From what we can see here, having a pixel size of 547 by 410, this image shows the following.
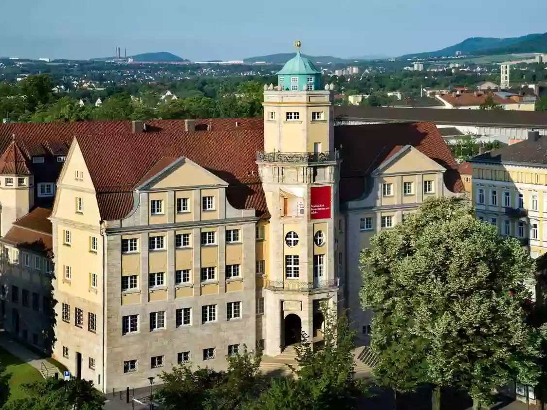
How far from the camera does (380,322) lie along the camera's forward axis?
7587 cm

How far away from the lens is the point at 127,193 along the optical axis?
80.0 metres

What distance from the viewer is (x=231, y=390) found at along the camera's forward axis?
2733 inches

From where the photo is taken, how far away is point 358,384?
71636 mm

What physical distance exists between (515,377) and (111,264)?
26.1 metres

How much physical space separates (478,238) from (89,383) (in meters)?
23.5

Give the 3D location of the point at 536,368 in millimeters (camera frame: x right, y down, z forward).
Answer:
(15148, 9435, 71332)

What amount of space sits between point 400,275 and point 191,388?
543 inches

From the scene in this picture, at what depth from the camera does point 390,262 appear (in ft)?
248

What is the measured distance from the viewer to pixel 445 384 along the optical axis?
234ft

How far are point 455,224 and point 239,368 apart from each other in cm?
1499

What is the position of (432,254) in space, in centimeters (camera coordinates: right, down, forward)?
(914, 285, 7096)

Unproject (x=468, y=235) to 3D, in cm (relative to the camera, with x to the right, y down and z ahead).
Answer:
(1131, 175, 7163)

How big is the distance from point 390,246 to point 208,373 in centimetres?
1407

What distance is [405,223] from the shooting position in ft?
250

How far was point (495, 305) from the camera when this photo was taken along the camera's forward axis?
69.7 m

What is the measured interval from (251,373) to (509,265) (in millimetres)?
16307

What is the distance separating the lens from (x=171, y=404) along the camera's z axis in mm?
69069
